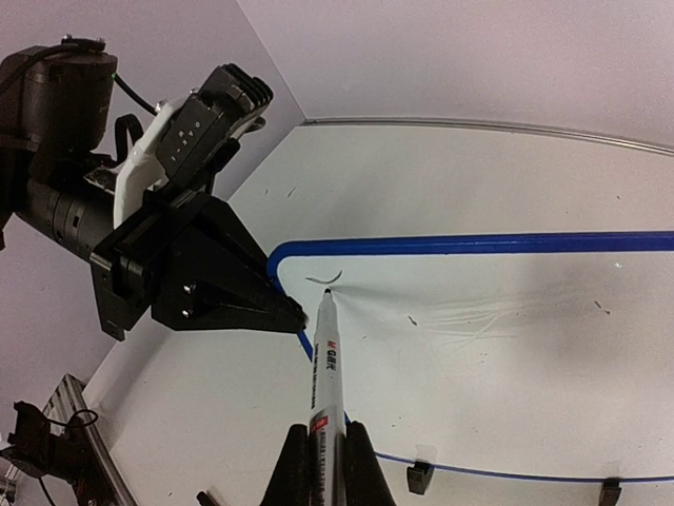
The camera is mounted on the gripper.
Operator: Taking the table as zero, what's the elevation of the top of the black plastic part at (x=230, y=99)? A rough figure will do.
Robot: Around 30 cm
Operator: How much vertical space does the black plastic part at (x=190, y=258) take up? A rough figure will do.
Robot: Around 27 cm
